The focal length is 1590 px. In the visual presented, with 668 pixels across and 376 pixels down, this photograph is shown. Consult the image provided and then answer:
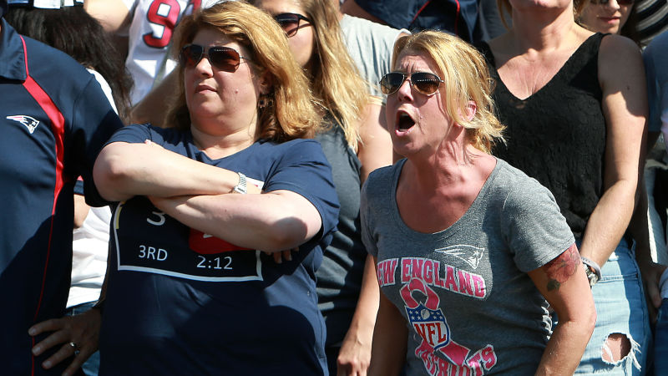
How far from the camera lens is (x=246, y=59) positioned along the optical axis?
220 inches

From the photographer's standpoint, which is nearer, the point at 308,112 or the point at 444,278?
the point at 444,278

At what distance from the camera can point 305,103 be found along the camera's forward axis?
5871 millimetres

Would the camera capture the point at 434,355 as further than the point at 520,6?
No

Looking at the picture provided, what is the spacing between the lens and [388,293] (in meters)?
4.83

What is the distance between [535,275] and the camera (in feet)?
14.6

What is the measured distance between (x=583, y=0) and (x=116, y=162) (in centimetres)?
241

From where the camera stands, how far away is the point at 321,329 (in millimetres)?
5219

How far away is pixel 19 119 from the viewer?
489cm

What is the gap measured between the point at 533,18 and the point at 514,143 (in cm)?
61

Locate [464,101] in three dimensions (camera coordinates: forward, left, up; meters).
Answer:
(4.75, -0.39, 0.26)

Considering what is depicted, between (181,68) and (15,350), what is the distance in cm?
146

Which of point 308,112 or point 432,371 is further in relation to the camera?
point 308,112

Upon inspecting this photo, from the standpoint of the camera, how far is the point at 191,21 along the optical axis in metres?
5.77

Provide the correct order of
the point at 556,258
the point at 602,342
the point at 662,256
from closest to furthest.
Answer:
the point at 556,258
the point at 602,342
the point at 662,256

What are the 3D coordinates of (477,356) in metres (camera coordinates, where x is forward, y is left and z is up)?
(4.57, -0.41, -0.48)

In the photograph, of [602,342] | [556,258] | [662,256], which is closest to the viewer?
[556,258]

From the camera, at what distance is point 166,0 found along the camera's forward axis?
9.39 meters

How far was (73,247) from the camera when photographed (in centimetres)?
651

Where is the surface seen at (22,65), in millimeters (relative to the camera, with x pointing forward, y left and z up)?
(5004, 979, 384)

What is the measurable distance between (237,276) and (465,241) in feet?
2.46

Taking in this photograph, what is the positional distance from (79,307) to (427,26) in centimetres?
314

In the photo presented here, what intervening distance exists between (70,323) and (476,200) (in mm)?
1445
